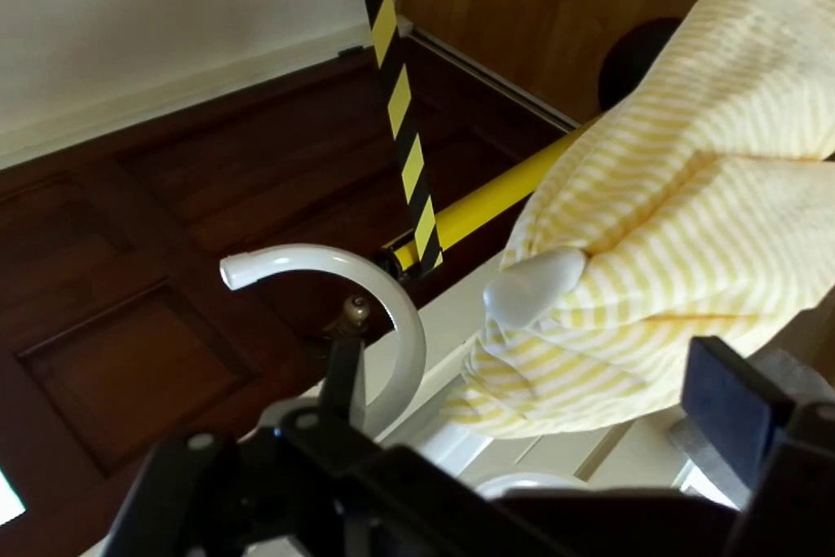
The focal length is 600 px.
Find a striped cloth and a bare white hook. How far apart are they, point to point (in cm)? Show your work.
Striped cloth: pixel (705, 240), depth ≈ 20.8 cm
Bare white hook: pixel (403, 329), depth ≈ 33.4 cm
Offset across the image ≈ 11.5 cm
Depth offset = 33.4 - 20.8 = 12.6 cm
Total distance = √(offset across the image² + depth offset²) = √(11.5² + 12.6²) = 17.1 cm
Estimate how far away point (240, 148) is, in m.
1.480
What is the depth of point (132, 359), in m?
1.047
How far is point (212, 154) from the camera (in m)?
1.441
